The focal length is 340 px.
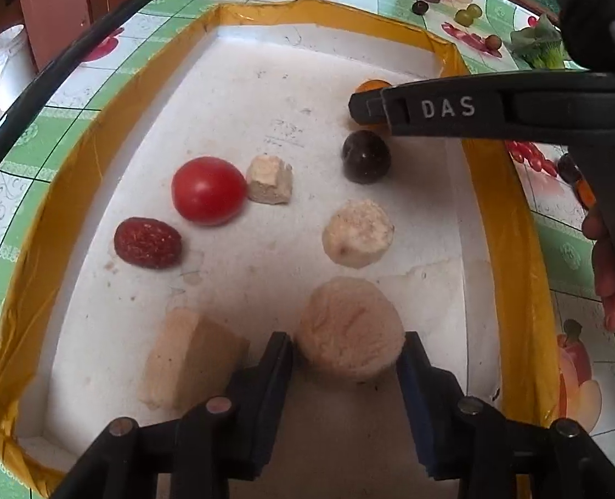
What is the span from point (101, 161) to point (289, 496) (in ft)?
0.522

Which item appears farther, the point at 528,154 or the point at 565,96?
the point at 528,154

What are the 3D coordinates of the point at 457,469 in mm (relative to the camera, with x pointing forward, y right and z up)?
(58, 32, -49)

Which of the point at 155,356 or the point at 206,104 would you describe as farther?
the point at 206,104

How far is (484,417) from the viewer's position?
64 mm

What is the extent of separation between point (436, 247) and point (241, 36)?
212mm

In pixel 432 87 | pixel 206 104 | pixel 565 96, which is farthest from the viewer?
pixel 206 104

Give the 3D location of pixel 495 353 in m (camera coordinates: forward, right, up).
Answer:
(0.116, 0.075, -0.042)

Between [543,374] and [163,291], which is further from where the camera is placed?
[163,291]

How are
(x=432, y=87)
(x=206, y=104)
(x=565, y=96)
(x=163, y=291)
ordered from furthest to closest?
(x=206, y=104) → (x=163, y=291) → (x=432, y=87) → (x=565, y=96)

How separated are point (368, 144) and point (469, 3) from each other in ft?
1.631

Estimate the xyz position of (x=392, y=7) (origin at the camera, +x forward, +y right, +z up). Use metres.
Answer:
(0.320, 0.094, 0.294)

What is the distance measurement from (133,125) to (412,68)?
0.665 ft

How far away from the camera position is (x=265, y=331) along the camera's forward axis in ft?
0.425

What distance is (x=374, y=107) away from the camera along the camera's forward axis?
0.154m

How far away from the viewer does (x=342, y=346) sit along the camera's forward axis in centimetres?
9.8

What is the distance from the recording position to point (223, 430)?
2.73 inches

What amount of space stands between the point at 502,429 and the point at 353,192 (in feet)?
0.433

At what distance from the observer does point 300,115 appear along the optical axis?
0.191 m

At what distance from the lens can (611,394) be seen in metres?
0.136

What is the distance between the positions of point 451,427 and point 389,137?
170 mm

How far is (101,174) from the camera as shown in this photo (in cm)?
13.2

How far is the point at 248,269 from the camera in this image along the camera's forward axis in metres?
0.141
